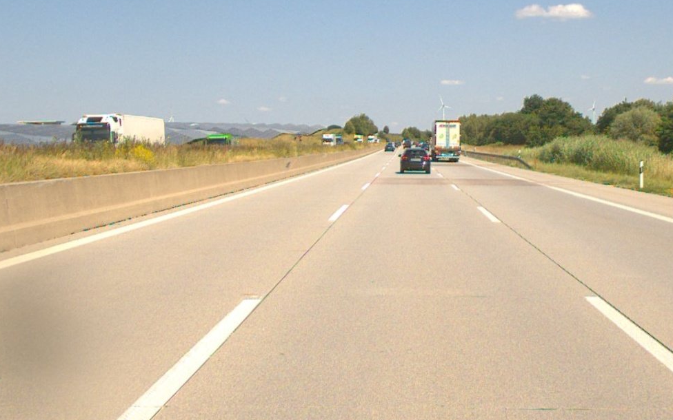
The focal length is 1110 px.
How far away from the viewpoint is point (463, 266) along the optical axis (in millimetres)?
14377

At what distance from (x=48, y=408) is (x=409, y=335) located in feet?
10.8

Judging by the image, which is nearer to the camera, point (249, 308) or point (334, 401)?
point (334, 401)

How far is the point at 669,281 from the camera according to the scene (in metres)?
12.7

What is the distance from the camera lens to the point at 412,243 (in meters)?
17.9

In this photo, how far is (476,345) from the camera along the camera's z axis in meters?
8.69

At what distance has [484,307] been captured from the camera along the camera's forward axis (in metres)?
10.8

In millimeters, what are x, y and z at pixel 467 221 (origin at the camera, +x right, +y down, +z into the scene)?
(2739, 233, 23119)

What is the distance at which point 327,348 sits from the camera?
8627 mm

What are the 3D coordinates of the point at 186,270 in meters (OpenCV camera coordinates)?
(-1.83, 0.71, 13.93)

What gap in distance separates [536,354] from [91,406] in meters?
3.26

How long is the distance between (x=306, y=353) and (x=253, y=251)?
816 cm

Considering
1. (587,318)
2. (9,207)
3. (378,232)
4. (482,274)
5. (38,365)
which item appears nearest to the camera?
(38,365)

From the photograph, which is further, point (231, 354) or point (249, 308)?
point (249, 308)

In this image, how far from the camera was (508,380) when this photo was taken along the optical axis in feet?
24.2

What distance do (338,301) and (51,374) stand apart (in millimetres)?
4013

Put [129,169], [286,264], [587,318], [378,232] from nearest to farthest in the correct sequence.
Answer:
[587,318] → [286,264] → [378,232] → [129,169]

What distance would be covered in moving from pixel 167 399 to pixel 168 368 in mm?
940

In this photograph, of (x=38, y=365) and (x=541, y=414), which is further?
(x=38, y=365)

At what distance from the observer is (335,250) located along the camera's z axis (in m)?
16.6

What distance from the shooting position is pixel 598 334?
9092 mm

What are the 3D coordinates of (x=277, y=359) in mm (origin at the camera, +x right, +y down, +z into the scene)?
(-420, 1028, 8162)

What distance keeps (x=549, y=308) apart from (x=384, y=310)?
62.0 inches
